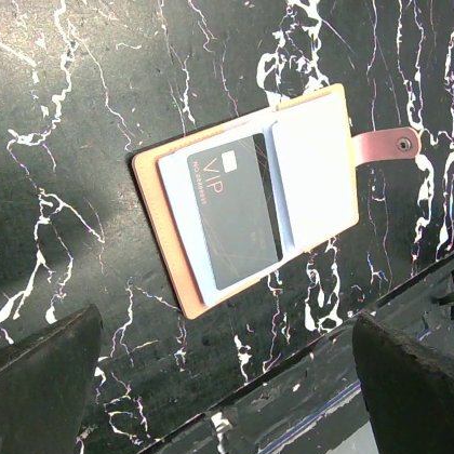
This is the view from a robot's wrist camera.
fingertip-to-dark credit card distance: 12 cm
